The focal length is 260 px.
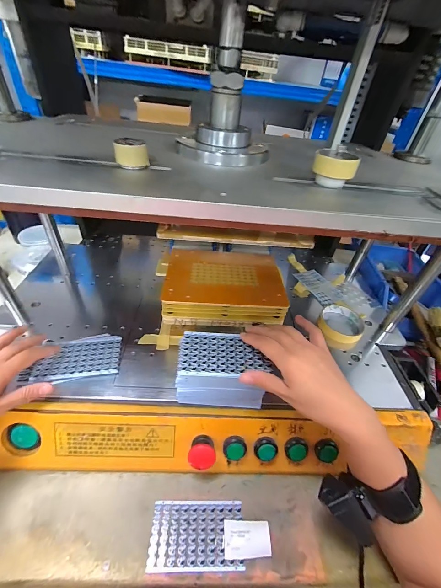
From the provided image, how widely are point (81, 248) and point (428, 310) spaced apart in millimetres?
782

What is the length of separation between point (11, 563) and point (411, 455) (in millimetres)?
513

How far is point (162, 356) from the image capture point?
414 millimetres

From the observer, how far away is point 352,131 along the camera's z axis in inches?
23.08

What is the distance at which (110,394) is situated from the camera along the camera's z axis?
36.2cm

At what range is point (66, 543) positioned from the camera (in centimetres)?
30.6

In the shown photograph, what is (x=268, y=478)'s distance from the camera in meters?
0.38

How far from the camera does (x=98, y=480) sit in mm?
357

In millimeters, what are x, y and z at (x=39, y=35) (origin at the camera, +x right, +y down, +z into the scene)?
(-303, -432, 432)

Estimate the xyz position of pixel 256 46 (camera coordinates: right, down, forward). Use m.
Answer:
(0.065, -0.441, 0.461)

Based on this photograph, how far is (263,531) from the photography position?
12.74 inches

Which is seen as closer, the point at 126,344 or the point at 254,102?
the point at 126,344

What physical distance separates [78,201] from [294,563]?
47.1cm

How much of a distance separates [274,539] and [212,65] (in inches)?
66.76

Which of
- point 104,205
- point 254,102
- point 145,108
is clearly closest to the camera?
point 104,205

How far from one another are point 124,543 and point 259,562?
163 millimetres

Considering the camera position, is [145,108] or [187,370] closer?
[187,370]

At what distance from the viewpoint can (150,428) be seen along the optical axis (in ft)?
1.14

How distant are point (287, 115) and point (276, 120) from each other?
0.07m

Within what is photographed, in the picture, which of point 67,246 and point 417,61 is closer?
point 417,61

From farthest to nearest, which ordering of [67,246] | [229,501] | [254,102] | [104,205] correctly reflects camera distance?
[254,102]
[67,246]
[229,501]
[104,205]

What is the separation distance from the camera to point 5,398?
300 mm

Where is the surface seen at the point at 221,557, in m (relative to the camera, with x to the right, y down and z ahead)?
(0.001, 0.315, 0.310)
